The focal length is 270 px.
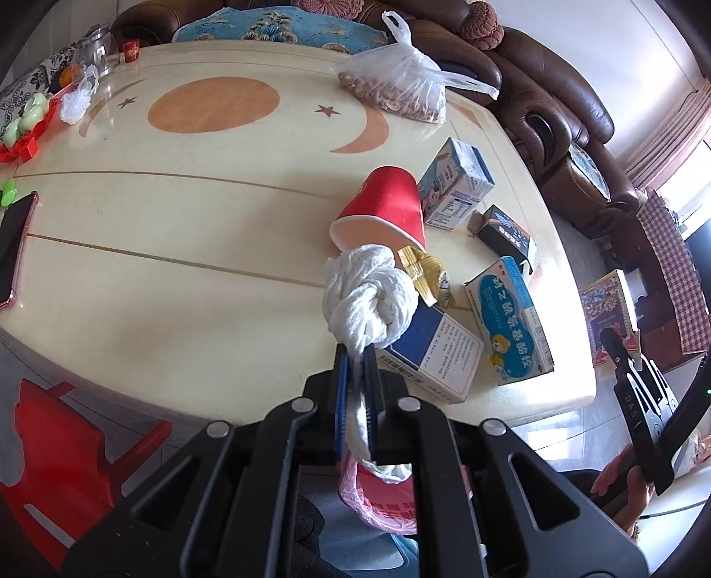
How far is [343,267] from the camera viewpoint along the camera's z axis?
13.9cm

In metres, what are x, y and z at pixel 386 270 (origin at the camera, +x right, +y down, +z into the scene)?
(0.015, -0.008, 0.136)

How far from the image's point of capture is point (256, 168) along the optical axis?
10.29 inches

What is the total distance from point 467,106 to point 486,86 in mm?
321

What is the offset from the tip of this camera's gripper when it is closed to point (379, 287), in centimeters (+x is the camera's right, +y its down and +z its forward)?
(1.1, -3.4, 0.1)

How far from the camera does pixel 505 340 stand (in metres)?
0.221

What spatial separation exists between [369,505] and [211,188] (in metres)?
0.507

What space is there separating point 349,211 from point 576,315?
0.397 metres

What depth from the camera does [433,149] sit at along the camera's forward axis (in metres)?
0.384

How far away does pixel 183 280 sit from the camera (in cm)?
19.1

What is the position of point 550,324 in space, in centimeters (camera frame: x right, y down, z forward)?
(26.7, 5.2, 30.2)

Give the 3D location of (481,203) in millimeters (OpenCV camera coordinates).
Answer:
(186, -122, 360)

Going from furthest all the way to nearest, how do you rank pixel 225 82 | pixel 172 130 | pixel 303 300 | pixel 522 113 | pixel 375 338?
pixel 522 113
pixel 225 82
pixel 172 130
pixel 303 300
pixel 375 338

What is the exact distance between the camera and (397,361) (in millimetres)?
198

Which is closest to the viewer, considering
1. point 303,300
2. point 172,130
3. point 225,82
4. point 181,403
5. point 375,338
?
point 375,338

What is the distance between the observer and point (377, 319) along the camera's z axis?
0.126m

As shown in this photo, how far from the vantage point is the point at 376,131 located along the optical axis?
14.10 inches

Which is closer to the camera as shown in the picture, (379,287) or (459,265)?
(379,287)

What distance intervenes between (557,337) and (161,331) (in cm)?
44.8

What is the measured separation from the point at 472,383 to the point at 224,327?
8.70 inches

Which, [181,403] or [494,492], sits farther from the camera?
[181,403]

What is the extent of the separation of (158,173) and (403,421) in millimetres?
319

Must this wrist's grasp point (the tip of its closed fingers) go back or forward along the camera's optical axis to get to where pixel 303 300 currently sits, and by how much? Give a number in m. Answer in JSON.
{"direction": "forward", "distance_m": 0.086}

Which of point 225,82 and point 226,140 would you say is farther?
point 225,82

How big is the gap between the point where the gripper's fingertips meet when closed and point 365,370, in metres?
0.035

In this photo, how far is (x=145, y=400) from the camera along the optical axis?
0.472 ft

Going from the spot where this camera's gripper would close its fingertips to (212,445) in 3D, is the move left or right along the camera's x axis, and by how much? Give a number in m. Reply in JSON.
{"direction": "left", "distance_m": 0.036}
